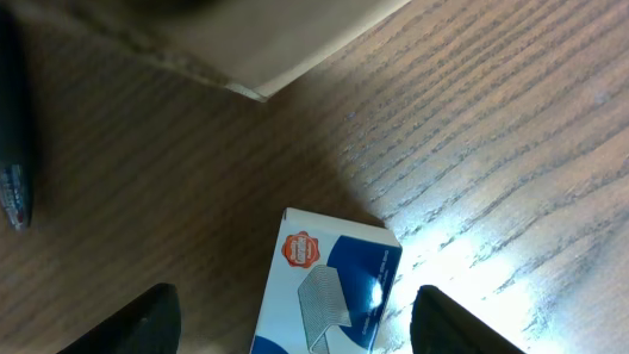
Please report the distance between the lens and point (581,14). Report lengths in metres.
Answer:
approx. 0.104 m
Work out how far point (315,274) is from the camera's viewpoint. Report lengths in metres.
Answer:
approx. 0.094 m
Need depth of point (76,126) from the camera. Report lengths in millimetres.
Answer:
approx. 99 mm
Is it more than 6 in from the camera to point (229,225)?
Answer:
nope
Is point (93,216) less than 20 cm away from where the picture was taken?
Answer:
yep
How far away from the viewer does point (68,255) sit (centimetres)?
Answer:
approx. 10.4 cm
